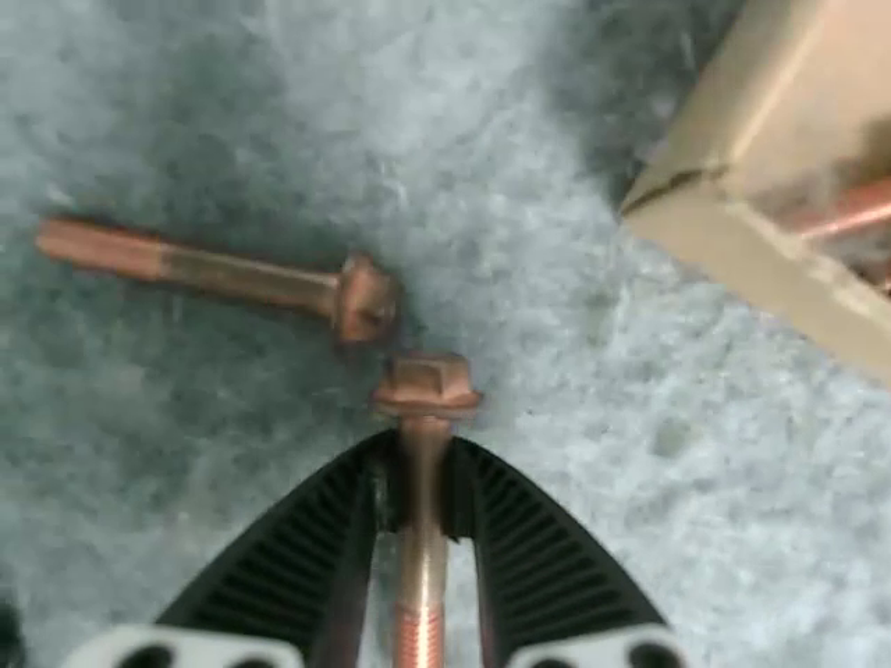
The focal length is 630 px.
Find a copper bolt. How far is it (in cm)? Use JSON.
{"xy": [357, 298], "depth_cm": 12.0}
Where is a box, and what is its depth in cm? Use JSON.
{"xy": [784, 124], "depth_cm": 13.3}
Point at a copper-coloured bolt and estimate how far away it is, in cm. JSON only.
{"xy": [861, 208], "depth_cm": 12.6}
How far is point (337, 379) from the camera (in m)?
0.133
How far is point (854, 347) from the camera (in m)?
0.117
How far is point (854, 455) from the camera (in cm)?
13.5
